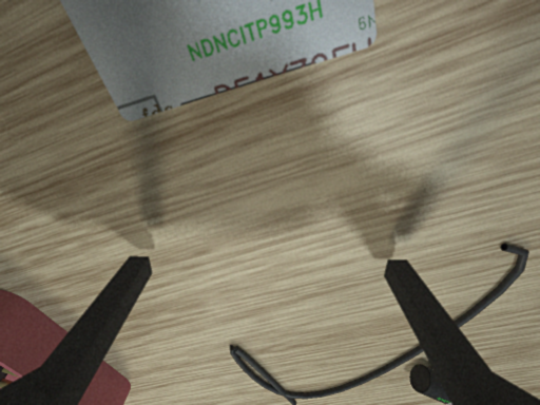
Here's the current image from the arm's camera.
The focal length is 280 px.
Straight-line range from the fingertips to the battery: 4.5 inches.
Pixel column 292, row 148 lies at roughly 4.0 inches from the camera.
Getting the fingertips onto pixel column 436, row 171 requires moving 2.4 inches to the right, 1.5 inches up and 0.2 inches forward.
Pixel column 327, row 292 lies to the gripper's right.
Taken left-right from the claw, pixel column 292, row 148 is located 0.3 inches to the right.
